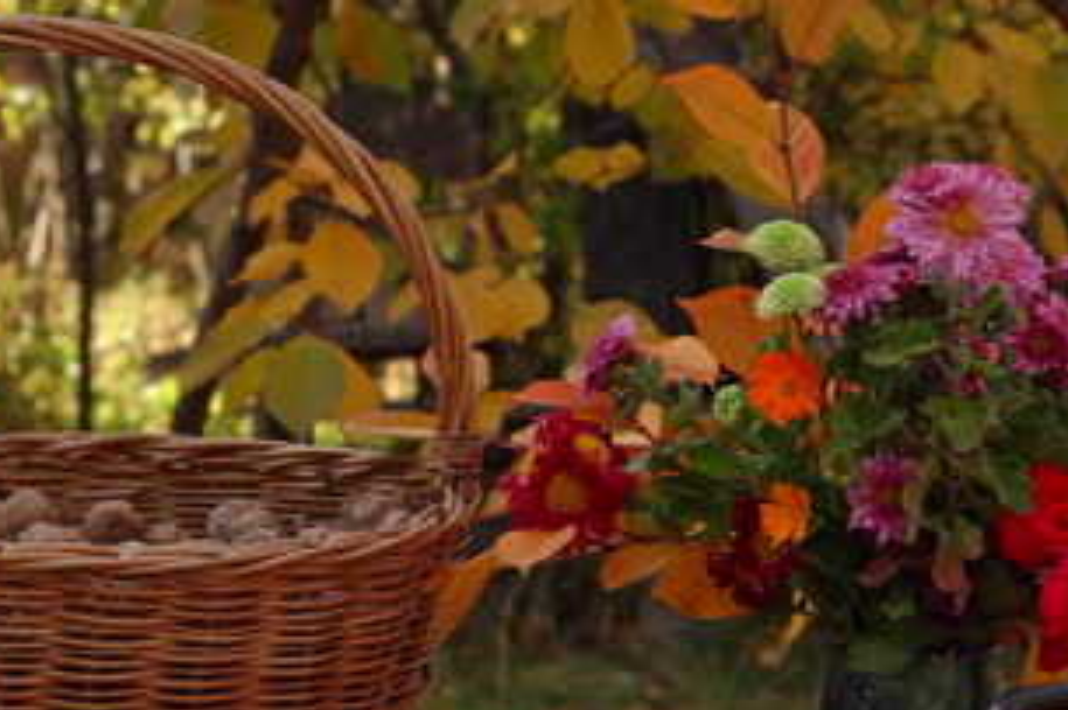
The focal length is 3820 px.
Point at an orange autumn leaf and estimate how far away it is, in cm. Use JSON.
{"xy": [723, 106], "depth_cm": 181.3}
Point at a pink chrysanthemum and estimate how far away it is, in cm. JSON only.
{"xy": [964, 222], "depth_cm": 164.5}
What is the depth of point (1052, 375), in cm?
166.0
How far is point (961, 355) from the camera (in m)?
1.618
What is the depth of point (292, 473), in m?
2.084
